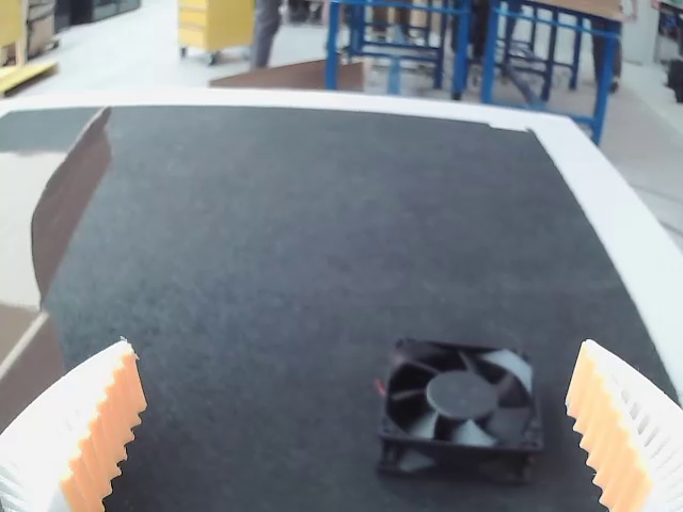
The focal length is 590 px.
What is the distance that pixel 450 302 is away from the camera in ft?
1.57

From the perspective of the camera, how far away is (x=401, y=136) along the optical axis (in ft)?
2.77

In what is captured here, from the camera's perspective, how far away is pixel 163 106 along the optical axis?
95.7 cm

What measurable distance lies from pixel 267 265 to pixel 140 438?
0.726 feet

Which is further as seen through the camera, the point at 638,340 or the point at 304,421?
the point at 638,340

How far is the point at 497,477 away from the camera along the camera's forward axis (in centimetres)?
31.6

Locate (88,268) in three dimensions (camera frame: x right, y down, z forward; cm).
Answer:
(-24.0, 0.0, 49.3)

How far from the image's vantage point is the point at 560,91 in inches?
164.73

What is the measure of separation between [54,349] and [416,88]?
3586mm

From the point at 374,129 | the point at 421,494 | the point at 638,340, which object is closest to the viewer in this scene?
the point at 421,494

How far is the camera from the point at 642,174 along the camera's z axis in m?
2.93

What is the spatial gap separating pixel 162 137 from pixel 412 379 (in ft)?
2.01

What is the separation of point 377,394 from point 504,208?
1.123ft

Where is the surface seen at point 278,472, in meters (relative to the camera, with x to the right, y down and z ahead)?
(-0.041, 0.117, 0.318)

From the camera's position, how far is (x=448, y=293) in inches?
19.27

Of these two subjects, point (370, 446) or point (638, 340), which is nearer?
point (370, 446)

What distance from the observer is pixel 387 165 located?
734mm
